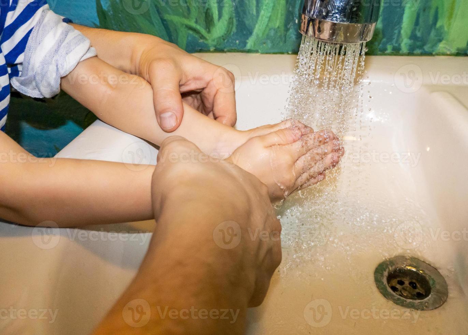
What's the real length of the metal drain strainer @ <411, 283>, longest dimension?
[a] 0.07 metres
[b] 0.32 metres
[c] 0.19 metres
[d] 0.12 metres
[a]
